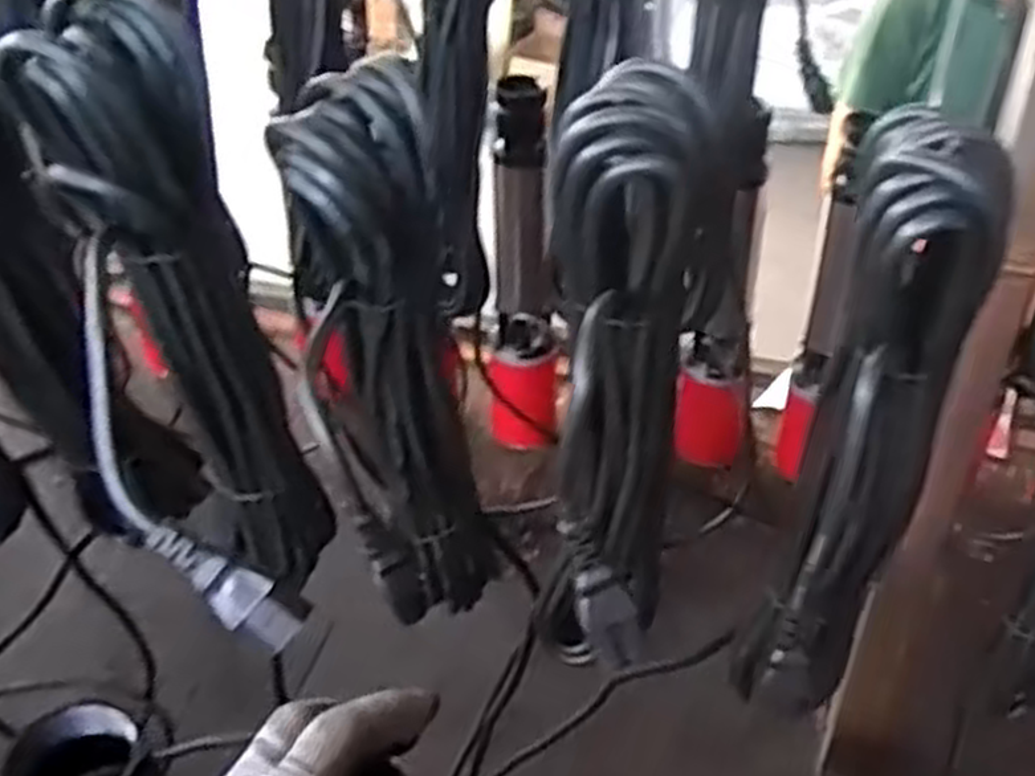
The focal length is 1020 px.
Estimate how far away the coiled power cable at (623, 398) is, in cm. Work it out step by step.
Edges: (654, 62), (577, 643)
True size ≈ 28.3 cm
Apparent size = √((654 - 577)² + (643 - 62)²) = 586 px
Distance from the camera = focal length × true size / apparent size = 1020 × 28.3 / 586 = 49.3 cm
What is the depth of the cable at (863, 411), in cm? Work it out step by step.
Edges: (947, 116), (803, 713)
True size ≈ 25.4 cm
Apparent size = √((947 - 803)² + (713 - 116)²) = 614 px
Distance from the camera = focal length × true size / apparent size = 1020 × 25.4 / 614 = 42.2 cm
